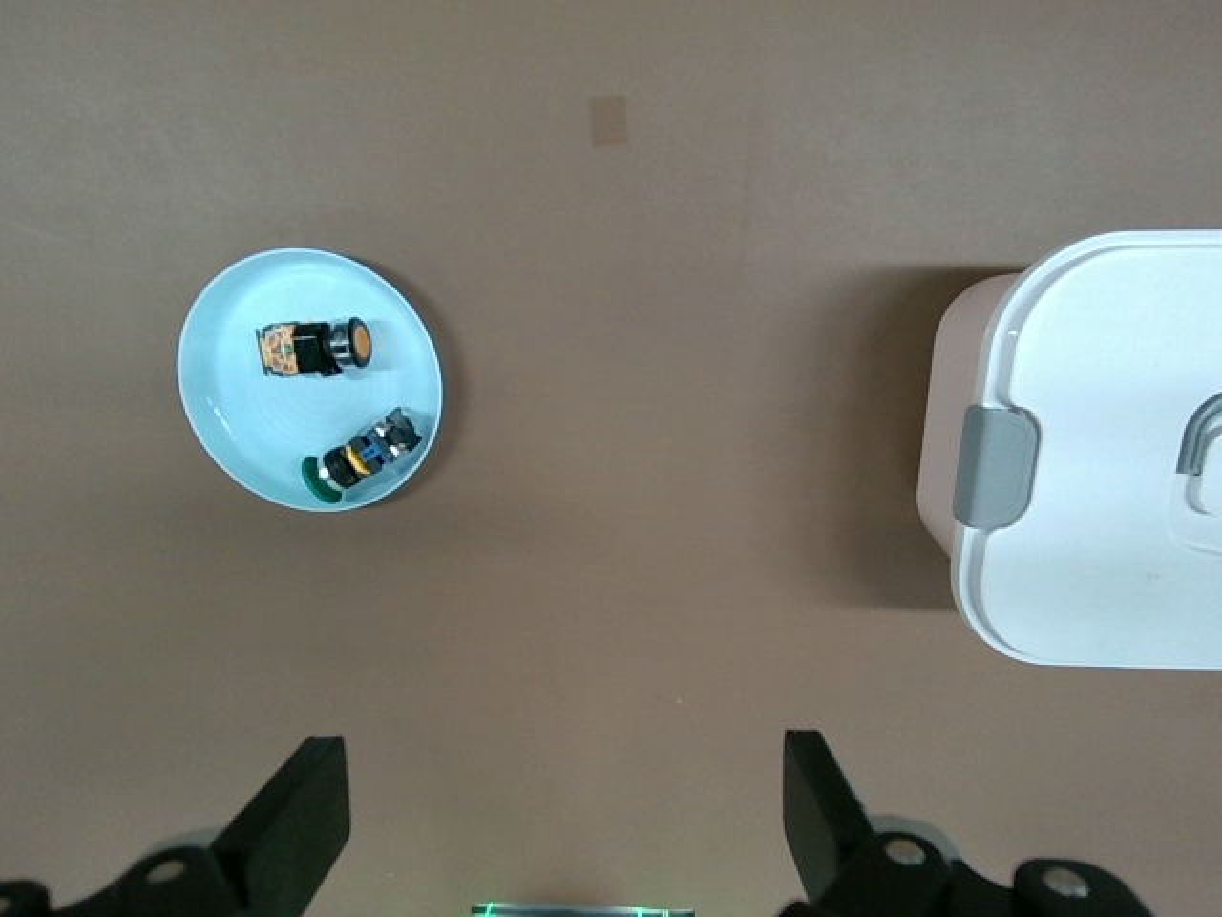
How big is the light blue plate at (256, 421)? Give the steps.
Physical size ≈ 18.5 cm
Edges: (212, 282), (406, 476)
Apparent size = √((406 − 212)² + (476 − 282)²) = 274 px
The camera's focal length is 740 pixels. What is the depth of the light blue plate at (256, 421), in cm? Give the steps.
Distance = focal length × physical size / apparent size = 740 × 18.5 / 274 = 50.0 cm
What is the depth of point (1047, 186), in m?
0.490
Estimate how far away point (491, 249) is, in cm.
50.8
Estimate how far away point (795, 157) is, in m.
0.489
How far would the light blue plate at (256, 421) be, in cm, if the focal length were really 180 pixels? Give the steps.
Distance = focal length × physical size / apparent size = 180 × 18.5 / 274 = 12.2 cm
